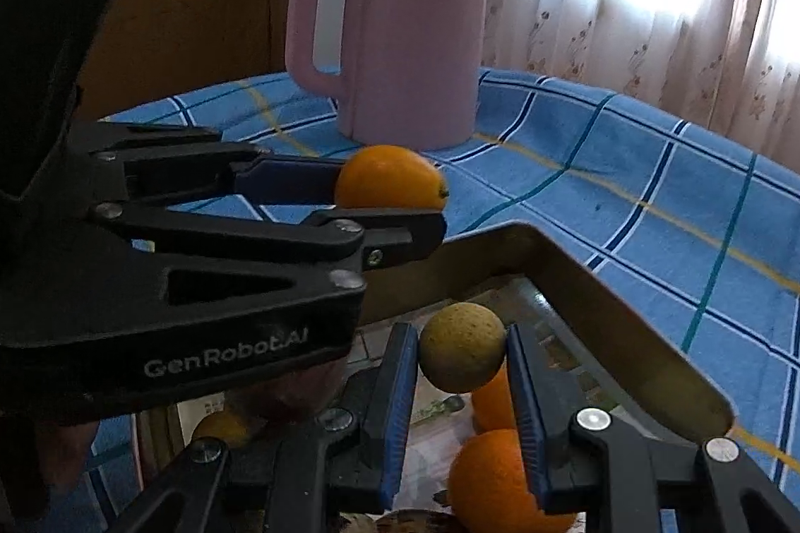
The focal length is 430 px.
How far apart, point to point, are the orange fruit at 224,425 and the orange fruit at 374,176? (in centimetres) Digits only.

10.7

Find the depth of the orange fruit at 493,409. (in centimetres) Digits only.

15.6

